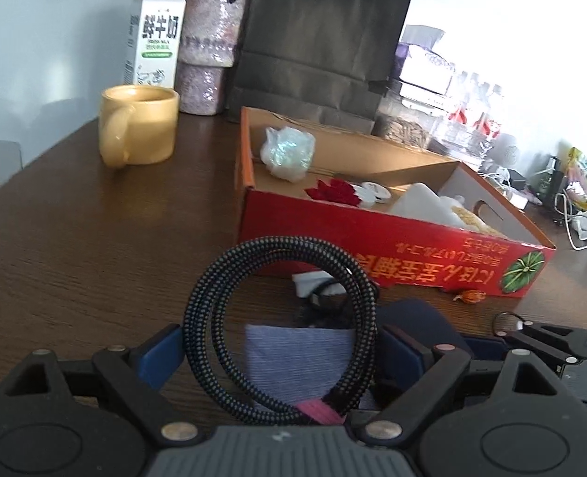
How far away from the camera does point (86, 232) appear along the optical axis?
0.253 metres

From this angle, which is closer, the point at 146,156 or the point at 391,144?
the point at 146,156

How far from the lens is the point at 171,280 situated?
0.773ft

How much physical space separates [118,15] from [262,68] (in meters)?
0.352

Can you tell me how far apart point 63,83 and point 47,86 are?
0.050 meters

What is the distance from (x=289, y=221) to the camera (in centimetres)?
23.2

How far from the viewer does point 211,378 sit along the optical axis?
0.130 m

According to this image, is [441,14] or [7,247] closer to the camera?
[7,247]

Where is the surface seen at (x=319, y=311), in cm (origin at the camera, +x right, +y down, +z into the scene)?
(1.7, 4.7, 21.9)

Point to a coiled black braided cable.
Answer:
(279,329)

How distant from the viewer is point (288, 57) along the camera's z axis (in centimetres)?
53.5

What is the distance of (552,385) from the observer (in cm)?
6.5

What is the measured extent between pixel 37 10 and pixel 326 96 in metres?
0.697

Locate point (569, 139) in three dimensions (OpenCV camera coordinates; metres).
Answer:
(0.769, -0.279, 0.712)

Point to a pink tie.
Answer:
(317,410)

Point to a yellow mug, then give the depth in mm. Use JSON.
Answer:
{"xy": [138, 131], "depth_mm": 339}

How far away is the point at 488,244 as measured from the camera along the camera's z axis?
27.1 cm

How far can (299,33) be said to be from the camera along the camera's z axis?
51.4cm

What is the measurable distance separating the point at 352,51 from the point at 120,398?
1.969 feet

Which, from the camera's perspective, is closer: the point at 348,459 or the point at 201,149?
the point at 348,459
